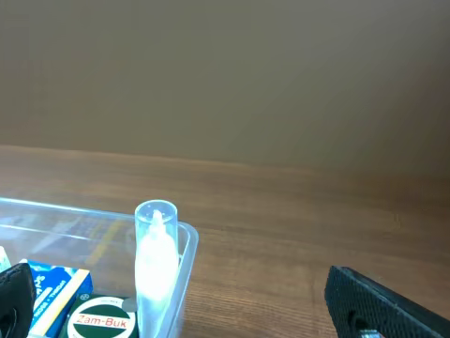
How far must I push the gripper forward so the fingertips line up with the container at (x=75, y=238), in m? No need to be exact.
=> 0.18m
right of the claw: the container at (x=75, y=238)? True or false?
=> false
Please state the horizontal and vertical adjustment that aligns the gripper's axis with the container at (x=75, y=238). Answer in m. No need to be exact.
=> left 0.12m, then down 0.12m
